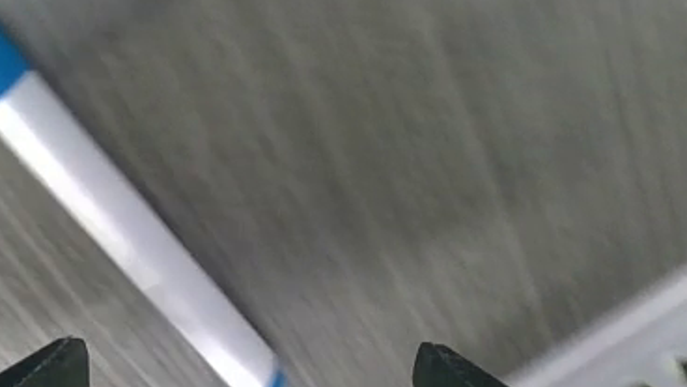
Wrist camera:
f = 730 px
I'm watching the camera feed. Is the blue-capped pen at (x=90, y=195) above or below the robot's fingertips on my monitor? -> above
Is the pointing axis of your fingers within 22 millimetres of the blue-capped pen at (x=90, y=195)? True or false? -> false
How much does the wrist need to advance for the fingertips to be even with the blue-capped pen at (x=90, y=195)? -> roughly 2.4 centimetres
